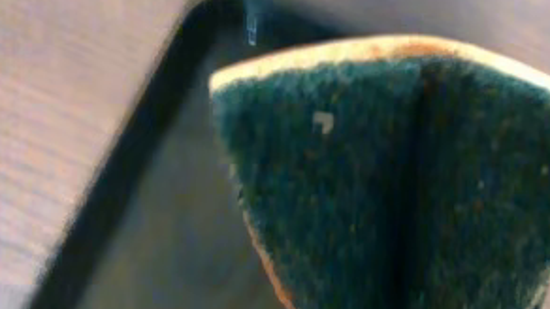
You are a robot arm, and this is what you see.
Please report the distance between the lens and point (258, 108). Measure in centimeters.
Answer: 7.6
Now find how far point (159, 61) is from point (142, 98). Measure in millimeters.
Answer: 20
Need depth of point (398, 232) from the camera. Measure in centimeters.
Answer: 7.5
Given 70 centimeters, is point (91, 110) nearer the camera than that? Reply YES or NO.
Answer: YES.
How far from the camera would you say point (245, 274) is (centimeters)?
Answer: 28.2
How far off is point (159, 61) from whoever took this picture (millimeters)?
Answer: 301
